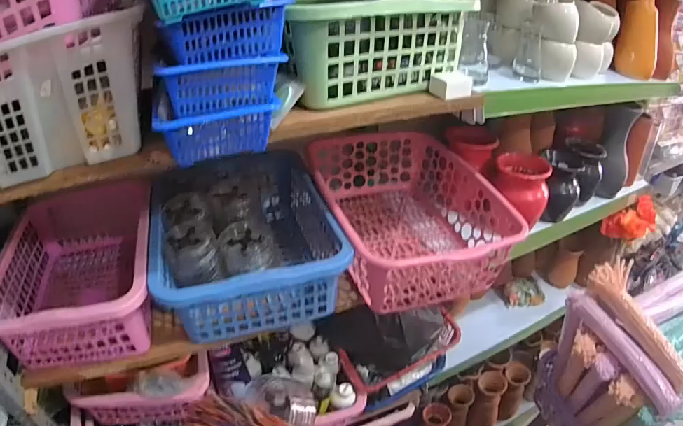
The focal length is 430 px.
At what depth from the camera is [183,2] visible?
12.01 inches

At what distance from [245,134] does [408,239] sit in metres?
0.525

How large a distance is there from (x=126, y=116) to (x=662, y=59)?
1.223 metres

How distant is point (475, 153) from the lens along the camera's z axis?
926 mm

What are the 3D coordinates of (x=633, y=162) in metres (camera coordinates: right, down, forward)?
(0.887, -0.147, 1.076)

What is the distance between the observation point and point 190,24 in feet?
1.120

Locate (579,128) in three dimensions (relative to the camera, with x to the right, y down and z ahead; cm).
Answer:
(63.4, -22.1, 100.1)

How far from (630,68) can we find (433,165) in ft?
1.937

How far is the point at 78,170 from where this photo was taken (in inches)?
16.55

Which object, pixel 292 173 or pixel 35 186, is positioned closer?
pixel 35 186

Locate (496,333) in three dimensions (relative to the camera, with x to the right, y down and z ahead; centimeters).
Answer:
(44.3, 34.2, 113.6)

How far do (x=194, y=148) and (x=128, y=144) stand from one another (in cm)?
9.3

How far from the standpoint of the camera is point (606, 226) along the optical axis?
1.130 m

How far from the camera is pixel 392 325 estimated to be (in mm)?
879

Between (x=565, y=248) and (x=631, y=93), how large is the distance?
1.909 feet

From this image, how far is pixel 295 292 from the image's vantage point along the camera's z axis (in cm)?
64.8

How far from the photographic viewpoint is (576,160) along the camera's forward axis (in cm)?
95.1

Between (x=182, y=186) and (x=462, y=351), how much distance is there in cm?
80.4

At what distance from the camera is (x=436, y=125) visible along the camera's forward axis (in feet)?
3.327
